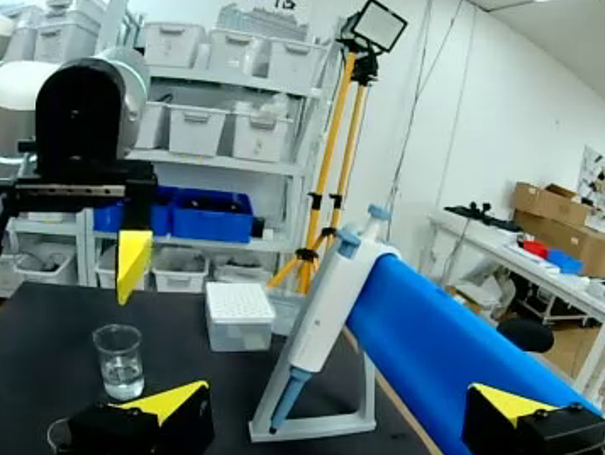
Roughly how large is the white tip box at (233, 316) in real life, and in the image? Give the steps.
Physical size ≈ 11.2 cm
Endpoints: (205, 316), (275, 316)
Size in pixels = 275 − 205 = 70 px
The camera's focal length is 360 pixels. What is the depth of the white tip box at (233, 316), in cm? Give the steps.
Depth = focal length × physical size / size in pixels = 360 × 11.2 / 70 = 57.6 cm
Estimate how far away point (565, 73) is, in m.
2.85
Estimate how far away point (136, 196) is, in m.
0.21
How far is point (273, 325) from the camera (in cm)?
59.8
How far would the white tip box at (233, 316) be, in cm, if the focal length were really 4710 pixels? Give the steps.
Depth = focal length × physical size / size in pixels = 4710 × 11.2 / 70 = 753.6 cm
